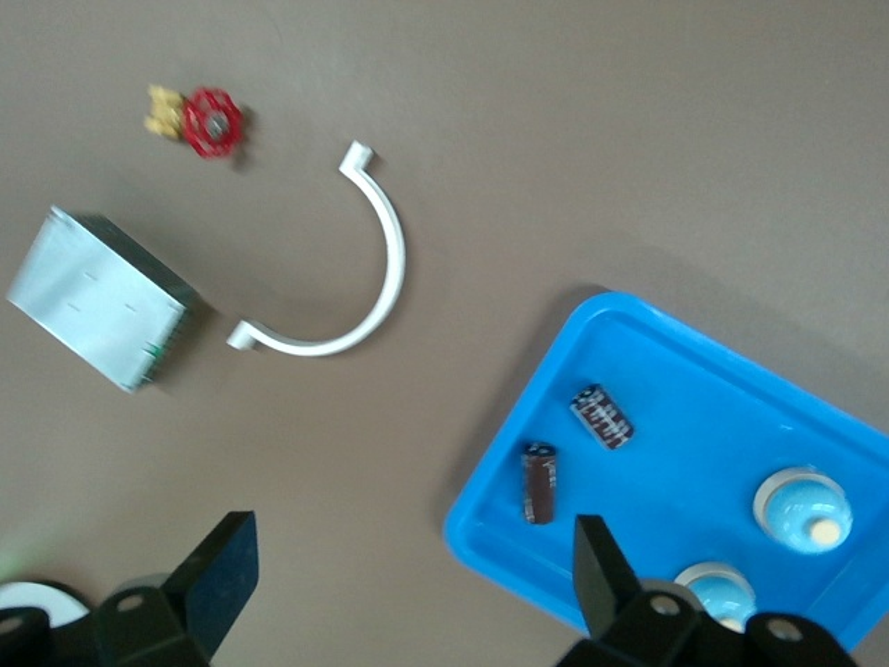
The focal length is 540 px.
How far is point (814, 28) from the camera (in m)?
0.371
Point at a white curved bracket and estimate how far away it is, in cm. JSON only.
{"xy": [252, 332], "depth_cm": 44.4}
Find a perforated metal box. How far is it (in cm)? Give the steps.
Pixel: (88, 284)
Opposite edges: (35, 242), (168, 346)
Span in pixels = √((168 - 35)² + (346 - 242)²) = 169 px
Actual span ≈ 13.7 cm
Depth = focal length × actual span / span in pixels = 540 × 13.7 / 169 = 43.8 cm
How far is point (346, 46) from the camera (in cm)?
41.2
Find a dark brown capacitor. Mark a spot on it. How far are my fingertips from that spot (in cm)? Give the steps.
Where the fingertips would meet: pixel (415, 543), depth ≈ 16.4 cm
Dark brown capacitor: pixel (538, 459), depth ≈ 42.8 cm
Ahead = object depth - fingertip depth = 42.8 - 16.4 = 26.4 cm
Right of the fingertips ≈ 8.1 cm
Down from the fingertips ≈ 3.3 cm
Straight-line distance = √(ahead² + right² + down²) = √(26.4² + 8.1² + 3.3²) = 27.8 cm
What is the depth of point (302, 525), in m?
0.502
